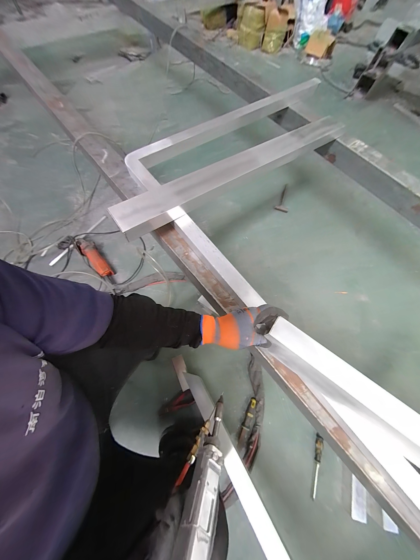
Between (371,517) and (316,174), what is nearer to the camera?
(371,517)

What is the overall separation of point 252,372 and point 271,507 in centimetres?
45.5

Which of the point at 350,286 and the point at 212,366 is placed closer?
the point at 212,366

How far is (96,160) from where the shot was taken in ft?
2.356

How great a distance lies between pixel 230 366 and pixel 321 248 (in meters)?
0.837

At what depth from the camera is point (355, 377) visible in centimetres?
34.4

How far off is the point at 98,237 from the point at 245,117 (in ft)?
3.111

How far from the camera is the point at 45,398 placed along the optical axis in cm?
21.9

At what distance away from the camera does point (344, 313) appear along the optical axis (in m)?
0.923

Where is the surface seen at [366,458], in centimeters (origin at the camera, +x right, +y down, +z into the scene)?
(36.5, 41.6, 41.5)

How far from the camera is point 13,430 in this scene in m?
0.180

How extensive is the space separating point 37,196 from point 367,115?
257.7 centimetres

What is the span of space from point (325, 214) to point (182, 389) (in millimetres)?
1284

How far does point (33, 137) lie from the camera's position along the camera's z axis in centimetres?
121.3

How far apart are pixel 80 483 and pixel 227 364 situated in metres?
0.620

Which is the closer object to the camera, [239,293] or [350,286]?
[239,293]

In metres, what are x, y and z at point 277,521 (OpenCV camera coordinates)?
(0.246, 0.877, 0.645)

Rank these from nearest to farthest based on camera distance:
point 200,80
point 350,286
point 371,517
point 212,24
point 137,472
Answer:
point 137,472 → point 371,517 → point 350,286 → point 200,80 → point 212,24

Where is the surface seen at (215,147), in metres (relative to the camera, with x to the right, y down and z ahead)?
(0.039, -0.888, 1.190)

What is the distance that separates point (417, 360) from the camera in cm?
82.5

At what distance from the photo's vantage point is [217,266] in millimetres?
527

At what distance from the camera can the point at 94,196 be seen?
1.108m

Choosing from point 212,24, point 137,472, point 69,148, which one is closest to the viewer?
point 137,472
